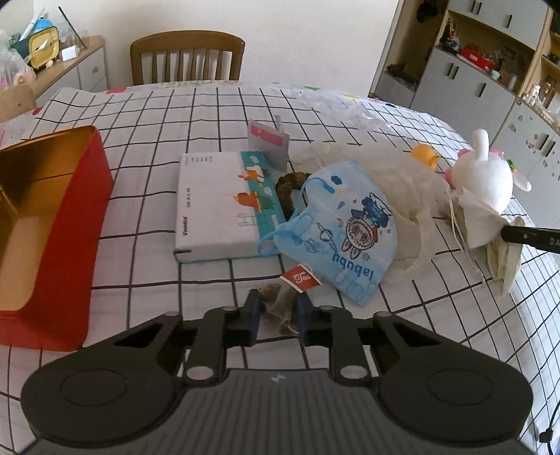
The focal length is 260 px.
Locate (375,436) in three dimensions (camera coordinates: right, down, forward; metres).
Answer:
(0.019, 0.040, 0.037)

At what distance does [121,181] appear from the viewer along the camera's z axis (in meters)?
0.229

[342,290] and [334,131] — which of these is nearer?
[342,290]

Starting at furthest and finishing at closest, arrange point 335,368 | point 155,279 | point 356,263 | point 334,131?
1. point 334,131
2. point 356,263
3. point 155,279
4. point 335,368

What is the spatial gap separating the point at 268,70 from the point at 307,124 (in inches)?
34.26

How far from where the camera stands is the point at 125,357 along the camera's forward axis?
0.194ft

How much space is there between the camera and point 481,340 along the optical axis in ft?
0.577

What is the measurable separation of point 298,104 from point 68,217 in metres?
0.376

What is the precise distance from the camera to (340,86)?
1.154 m

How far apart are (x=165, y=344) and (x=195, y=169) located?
181 millimetres

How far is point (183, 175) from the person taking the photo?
0.215 meters

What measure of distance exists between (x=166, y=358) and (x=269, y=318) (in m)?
0.107

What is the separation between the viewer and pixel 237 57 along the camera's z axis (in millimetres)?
782

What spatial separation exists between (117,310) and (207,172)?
0.137 meters

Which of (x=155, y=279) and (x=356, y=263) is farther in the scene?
(x=356, y=263)

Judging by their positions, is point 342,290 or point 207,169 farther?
point 207,169

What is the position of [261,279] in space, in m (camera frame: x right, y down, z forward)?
(-0.012, 0.034, 0.189)

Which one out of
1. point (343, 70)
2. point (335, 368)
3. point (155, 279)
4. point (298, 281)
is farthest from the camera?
point (343, 70)

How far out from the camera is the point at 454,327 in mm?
183

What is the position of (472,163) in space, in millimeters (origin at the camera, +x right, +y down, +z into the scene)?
(264, -95, 273)

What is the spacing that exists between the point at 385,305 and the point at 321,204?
0.095 meters

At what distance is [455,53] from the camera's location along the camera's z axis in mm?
1515

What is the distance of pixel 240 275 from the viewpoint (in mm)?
188
